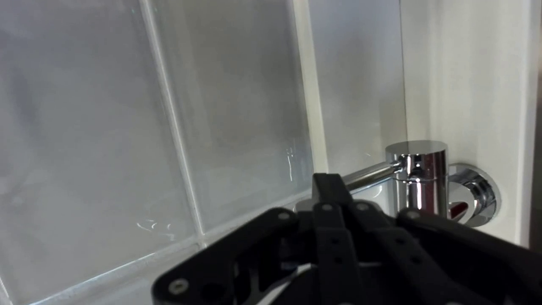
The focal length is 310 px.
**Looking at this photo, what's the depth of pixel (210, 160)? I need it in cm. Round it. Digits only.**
21

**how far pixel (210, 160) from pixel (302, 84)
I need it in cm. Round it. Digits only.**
9

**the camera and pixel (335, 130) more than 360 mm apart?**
no

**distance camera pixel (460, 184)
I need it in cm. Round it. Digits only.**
25

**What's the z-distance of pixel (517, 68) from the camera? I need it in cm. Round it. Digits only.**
21

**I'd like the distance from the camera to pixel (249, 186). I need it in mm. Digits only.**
230

